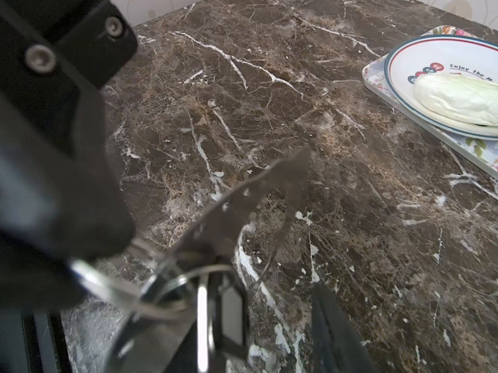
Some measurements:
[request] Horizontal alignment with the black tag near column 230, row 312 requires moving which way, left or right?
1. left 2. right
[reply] 1
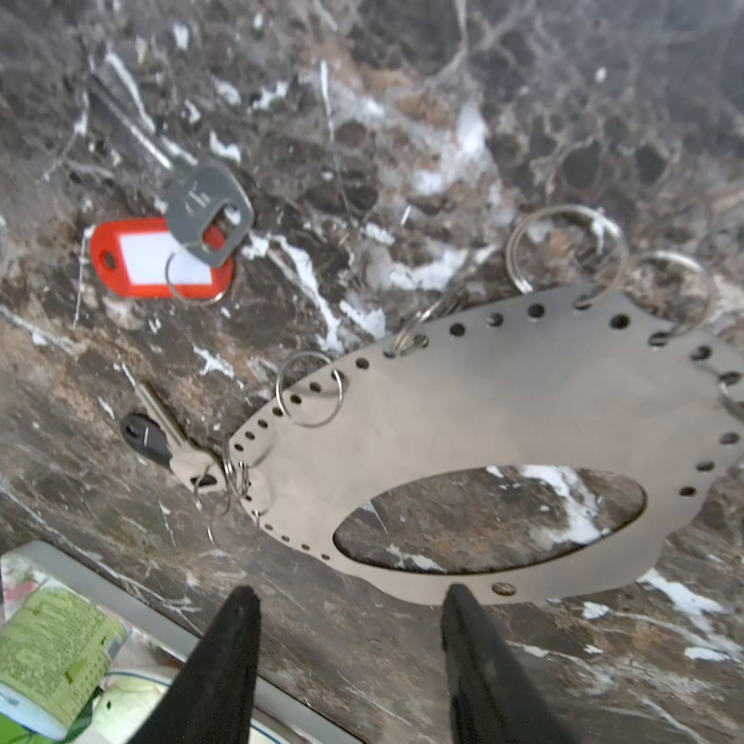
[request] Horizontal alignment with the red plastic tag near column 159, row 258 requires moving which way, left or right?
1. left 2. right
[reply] 1
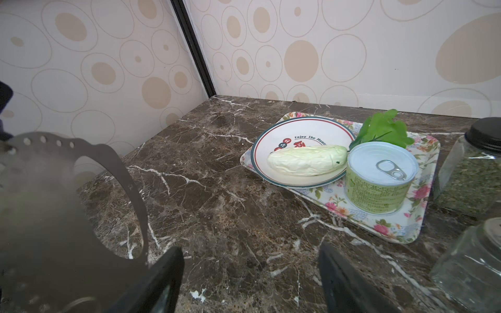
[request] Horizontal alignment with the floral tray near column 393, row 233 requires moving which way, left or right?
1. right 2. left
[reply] 1
